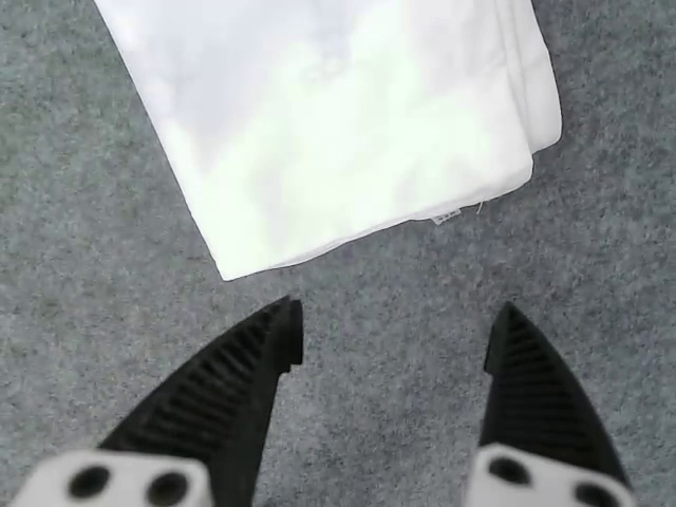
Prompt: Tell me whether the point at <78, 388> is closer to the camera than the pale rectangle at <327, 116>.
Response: no

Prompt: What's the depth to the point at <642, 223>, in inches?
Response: Estimated at 9.4 inches.

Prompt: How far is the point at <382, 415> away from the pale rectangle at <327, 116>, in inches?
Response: Around 6.5 inches.

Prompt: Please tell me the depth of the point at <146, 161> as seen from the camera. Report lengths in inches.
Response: 9.2 inches or so.

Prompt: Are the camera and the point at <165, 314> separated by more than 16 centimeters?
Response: yes

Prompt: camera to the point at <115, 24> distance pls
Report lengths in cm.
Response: Roughly 20.8 centimeters.

